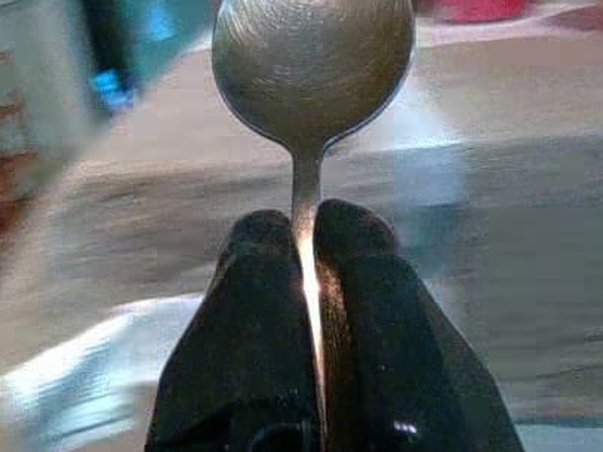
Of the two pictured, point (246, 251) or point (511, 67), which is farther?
point (511, 67)

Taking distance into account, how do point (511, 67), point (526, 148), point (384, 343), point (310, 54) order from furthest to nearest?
point (511, 67) > point (526, 148) > point (310, 54) > point (384, 343)

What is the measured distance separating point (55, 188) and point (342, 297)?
11.05 inches

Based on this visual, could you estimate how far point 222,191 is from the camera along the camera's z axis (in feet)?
1.041

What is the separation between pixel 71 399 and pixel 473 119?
267mm

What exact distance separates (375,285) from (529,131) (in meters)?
0.263

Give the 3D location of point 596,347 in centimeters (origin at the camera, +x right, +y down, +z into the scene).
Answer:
(17.8, 7.3, 38.2)

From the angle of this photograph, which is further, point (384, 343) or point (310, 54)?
point (310, 54)

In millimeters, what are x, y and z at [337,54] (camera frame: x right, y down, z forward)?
(7, -34, 117)

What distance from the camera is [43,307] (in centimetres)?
31.7

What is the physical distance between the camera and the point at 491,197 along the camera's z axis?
1.060 feet

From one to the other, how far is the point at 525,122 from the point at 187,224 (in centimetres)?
18.7

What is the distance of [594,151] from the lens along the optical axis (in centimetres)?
31.0

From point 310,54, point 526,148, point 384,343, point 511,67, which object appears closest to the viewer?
point 384,343

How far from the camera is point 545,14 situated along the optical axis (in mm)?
593

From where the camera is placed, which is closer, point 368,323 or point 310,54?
point 368,323

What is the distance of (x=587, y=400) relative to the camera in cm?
40.9

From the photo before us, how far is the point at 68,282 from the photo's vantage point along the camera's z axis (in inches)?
12.74

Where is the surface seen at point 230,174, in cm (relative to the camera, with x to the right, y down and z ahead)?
(-3.8, -2.7, 31.3)

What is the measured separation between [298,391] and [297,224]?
0.052 m

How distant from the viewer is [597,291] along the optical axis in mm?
358

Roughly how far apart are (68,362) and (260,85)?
10.09 inches

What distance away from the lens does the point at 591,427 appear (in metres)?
0.422
